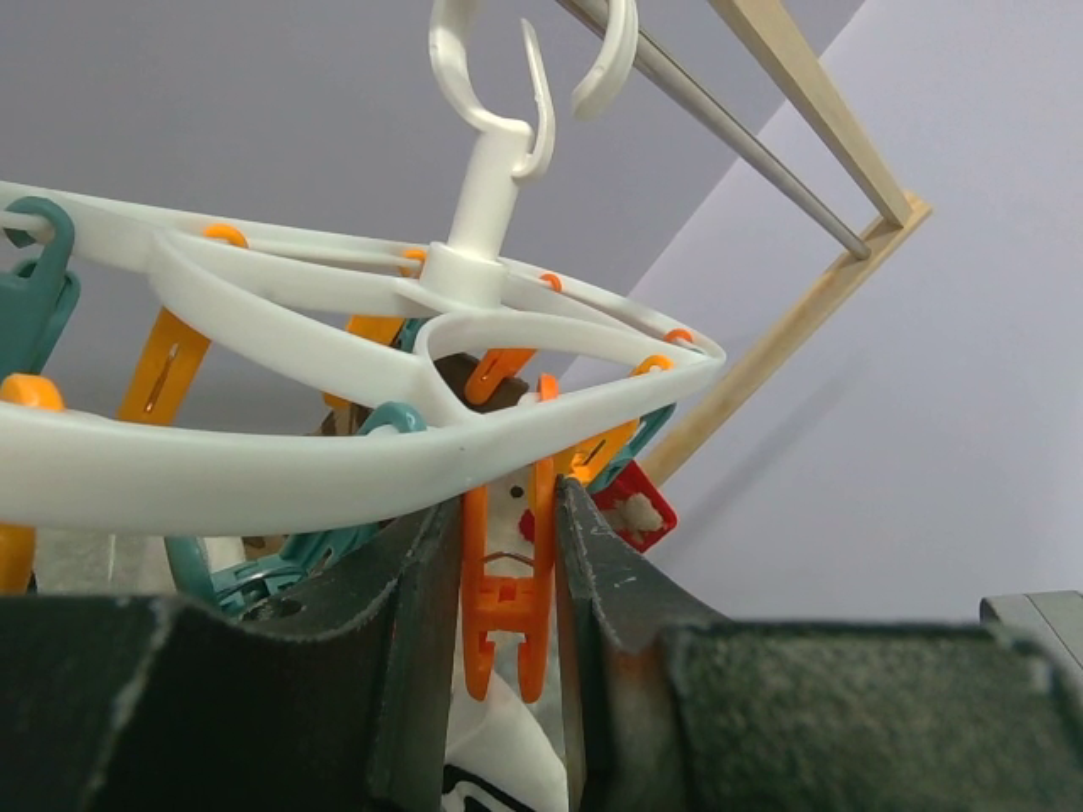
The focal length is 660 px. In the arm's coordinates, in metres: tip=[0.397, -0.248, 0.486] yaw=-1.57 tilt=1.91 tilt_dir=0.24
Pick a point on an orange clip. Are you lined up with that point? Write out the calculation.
Orange clip: at (498, 604)
Where the gripper would land if lowered vertically: (512, 488)
Gap right in the picture ≈ 0.011 m, ignoring height (the point only appears left of the landing spot because of the viewpoint)
Gap up in the picture ≈ -0.011 m
Picture right, in the arm's axes = (cos(yaw), sin(yaw)) = (cos(-1.57), sin(-1.57)) = (0.001, -1.000)
Picture up, in the arm's axes = (-sin(yaw), cos(yaw)) = (1.000, 0.001)
Move = gap right × picture right + gap up × picture up = 0.011 × (0.001, -1.000) + (-0.011) × (1.000, 0.001) = (-0.011, -0.011) m
New position = tip + move = (0.397, -0.248) + (-0.011, -0.011) = (0.386, -0.259) m
Length of the move = √((-0.011)² + (-0.011)²) = 0.016 m
Lined up (within 0.02 m)? 0.016 < 0.02, so yes
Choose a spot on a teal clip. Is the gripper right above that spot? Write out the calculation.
Teal clip: at (39, 291)
Where the gripper would land if lowered vertically: (512, 488)
Gap right in the picture ≈ -0.108 m
Gap up in the picture ≈ 0.012 m
Picture right, in the arm's axes = (cos(yaw), sin(yaw)) = (cos(-1.57), sin(-1.57)) = (0.001, -1.000)
Picture up, in the arm's axes = (-sin(yaw), cos(yaw)) = (1.000, 0.001)
Move = gap right × picture right + gap up × picture up = -0.108 × (0.001, -1.000) + 0.012 × (1.000, 0.001) = (0.012, 0.108) m
New position = tip + move = (0.397, -0.248) + (0.012, 0.108) = (0.409, -0.140) m
Length of the move = √(0.012² + 0.108²) = 0.109 m
Lined up (within 0.02 m)? 0.109 ≥ 0.02, so no
